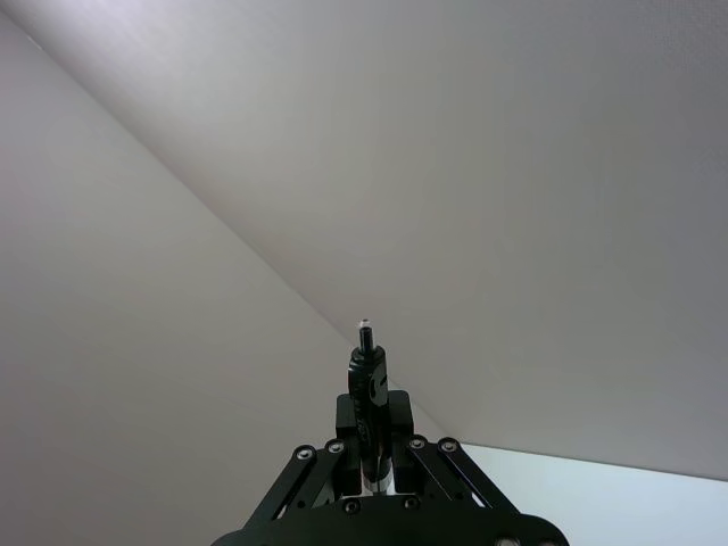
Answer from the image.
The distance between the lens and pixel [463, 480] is 131 mm.
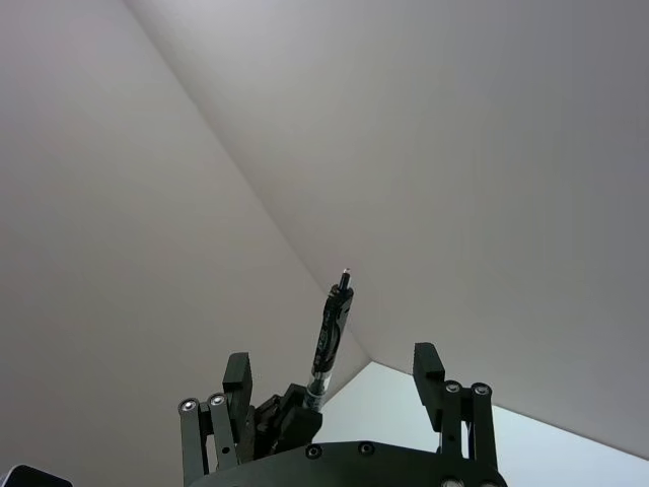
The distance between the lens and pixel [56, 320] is 687 mm.
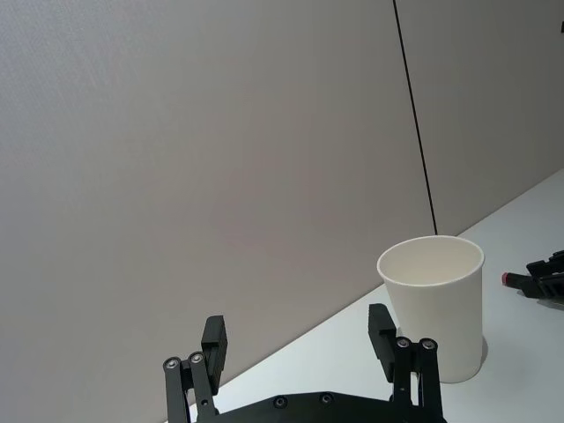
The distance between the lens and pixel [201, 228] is 353 mm.
